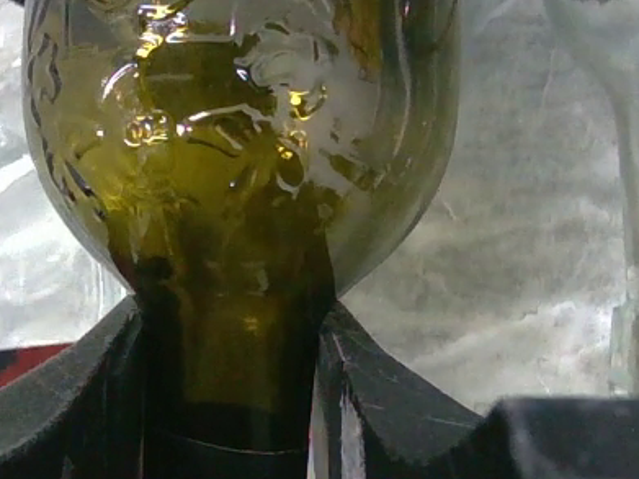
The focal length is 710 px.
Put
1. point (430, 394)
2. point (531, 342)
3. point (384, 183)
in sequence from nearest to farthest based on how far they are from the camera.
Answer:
point (430, 394) → point (384, 183) → point (531, 342)

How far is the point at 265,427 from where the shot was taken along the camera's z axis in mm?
117

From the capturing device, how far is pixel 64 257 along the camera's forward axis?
192 mm

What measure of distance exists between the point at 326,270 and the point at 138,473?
4.6 cm

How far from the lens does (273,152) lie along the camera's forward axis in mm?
105

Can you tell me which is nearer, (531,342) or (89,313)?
(531,342)

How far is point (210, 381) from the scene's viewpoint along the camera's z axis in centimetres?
11.5

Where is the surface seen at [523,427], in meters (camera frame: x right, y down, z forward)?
(0.010, 0.009, 0.036)

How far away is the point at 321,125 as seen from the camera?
0.11 m

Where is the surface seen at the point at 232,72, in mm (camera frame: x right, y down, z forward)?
(-13, -24, 103)

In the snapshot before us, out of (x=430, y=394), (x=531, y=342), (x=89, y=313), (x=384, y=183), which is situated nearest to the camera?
(x=430, y=394)

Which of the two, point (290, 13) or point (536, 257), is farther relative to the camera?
point (536, 257)

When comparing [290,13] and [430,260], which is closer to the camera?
[290,13]

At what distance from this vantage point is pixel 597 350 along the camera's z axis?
0.16 meters

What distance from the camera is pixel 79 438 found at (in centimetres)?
8.3

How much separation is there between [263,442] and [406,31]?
0.07 meters

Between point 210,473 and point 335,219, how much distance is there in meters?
0.05

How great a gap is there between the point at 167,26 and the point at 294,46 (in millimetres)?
19

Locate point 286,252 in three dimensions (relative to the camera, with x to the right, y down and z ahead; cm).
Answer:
(-0.5, 0.2, 11.0)

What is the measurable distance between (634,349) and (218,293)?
0.323 ft

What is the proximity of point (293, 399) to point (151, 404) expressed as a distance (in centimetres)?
2.4

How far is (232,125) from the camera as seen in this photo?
0.10 m

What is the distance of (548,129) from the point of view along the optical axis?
167mm
